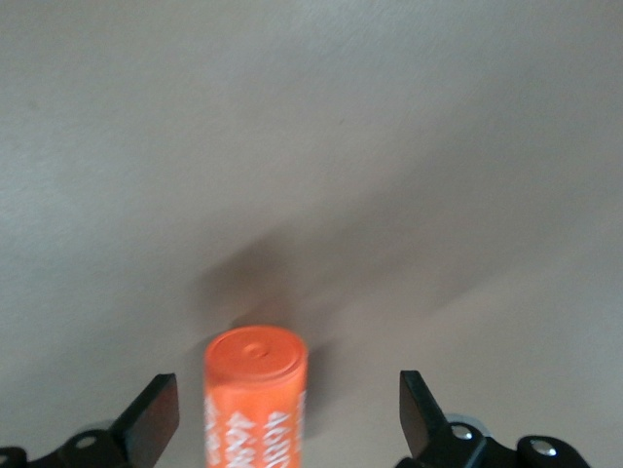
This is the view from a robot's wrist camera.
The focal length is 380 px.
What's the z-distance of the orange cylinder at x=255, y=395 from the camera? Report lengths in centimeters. It's 15.7 centimeters away.
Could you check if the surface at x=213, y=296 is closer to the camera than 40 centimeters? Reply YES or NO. YES
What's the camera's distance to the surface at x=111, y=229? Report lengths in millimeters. The depth is 165 millimeters.
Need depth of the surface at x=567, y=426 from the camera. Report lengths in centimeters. The surface at x=567, y=426 sits about 25.7 centimeters away.
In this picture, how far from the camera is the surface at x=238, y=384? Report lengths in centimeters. The depth is 15.8 centimeters.
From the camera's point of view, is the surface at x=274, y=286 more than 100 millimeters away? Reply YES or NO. YES
